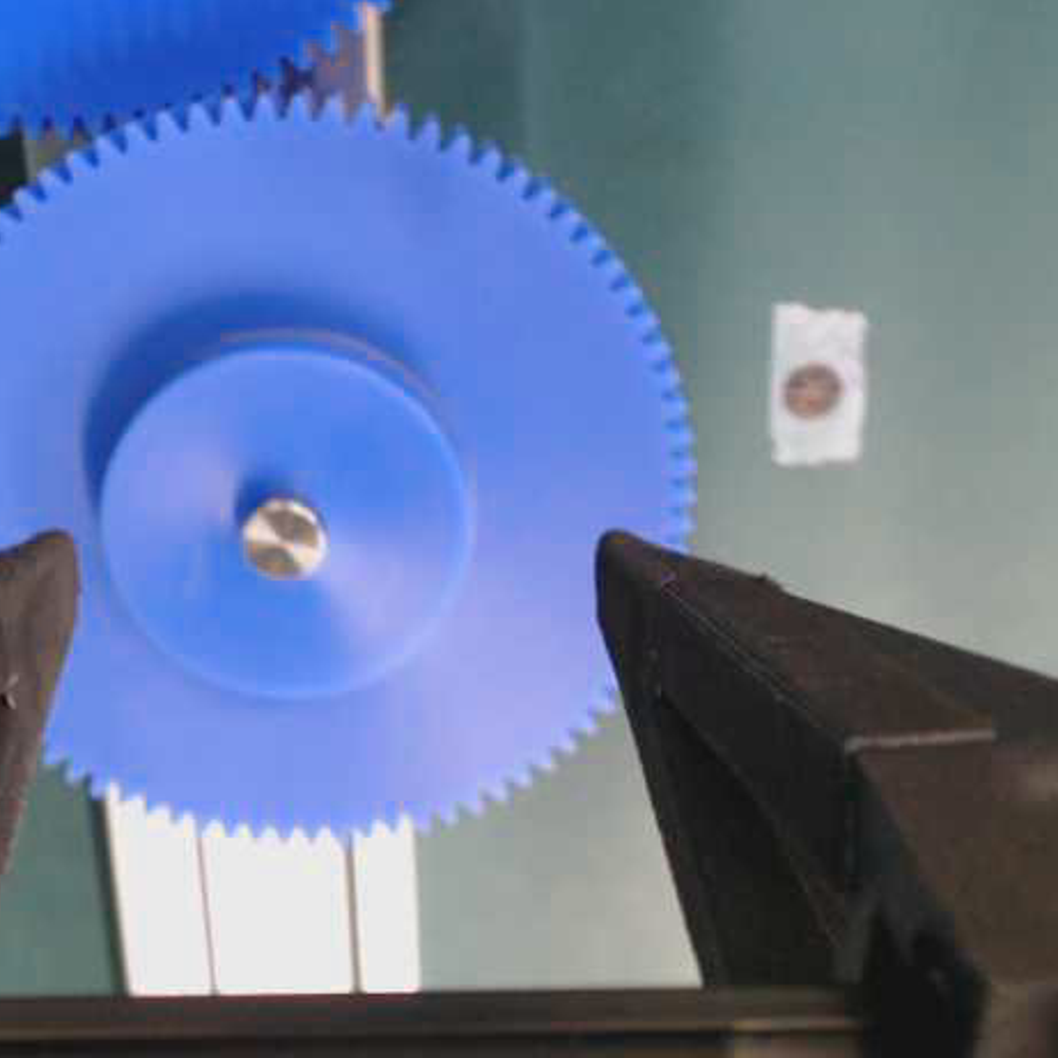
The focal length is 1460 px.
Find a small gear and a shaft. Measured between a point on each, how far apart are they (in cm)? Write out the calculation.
Small gear: pixel (294, 469), depth ≈ 21.6 cm
Shaft: pixel (283, 538), depth ≈ 21.7 cm
Difference across the image ≈ 1.0 cm
Depth difference = 21.7 - 21.6 = 0.1 cm
Distance = √(difference across the image² + depth difference²) = √(1.0² + 0.1²) = 1.0 cm
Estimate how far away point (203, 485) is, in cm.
21.7
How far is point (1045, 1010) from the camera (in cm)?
8.3
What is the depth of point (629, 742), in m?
0.324
